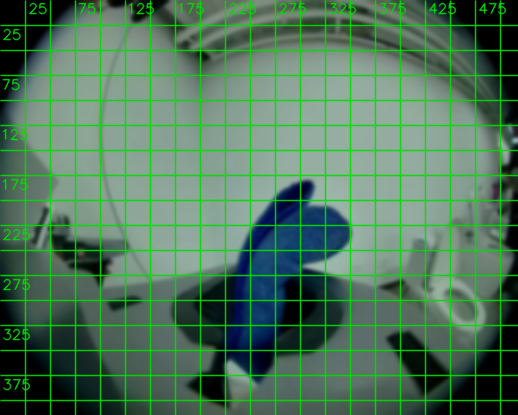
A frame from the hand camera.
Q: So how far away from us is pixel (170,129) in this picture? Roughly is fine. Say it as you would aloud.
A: seven hundred thirty-seven millimetres
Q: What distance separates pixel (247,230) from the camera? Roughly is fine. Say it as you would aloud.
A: one thousand thirty-seven millimetres
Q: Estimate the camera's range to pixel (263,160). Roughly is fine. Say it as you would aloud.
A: nine hundred twenty-five millimetres
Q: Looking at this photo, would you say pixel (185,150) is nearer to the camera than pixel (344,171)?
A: no
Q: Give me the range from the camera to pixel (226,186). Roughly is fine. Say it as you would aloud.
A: one thousand thirty-one millimetres
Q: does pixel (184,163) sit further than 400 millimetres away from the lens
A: yes
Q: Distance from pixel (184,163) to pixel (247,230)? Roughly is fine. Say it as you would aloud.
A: seven hundred eighty-eight millimetres
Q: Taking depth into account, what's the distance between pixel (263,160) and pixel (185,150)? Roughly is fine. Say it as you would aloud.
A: six hundred seventy-nine millimetres
